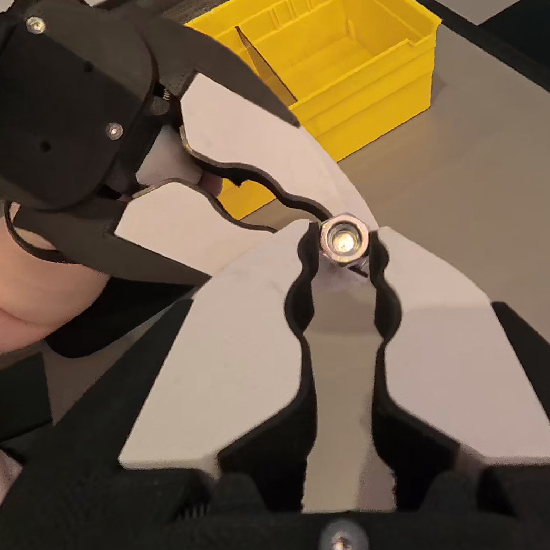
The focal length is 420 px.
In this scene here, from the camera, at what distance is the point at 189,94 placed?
156 millimetres

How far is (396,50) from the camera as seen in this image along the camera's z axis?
0.351m

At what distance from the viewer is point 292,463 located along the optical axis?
79mm

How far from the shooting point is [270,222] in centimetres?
44.7

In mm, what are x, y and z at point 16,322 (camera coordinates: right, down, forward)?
(-211, 37, 408)

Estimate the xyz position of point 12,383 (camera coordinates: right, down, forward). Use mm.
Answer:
(-323, 133, 621)

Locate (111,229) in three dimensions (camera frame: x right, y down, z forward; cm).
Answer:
(-5.5, -1.7, 16.1)

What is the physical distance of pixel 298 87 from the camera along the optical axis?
527 millimetres

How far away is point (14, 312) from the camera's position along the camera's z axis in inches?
15.58

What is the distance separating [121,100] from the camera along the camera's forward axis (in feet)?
0.507

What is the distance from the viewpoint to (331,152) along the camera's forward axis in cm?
43.1

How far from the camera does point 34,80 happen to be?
0.156 meters
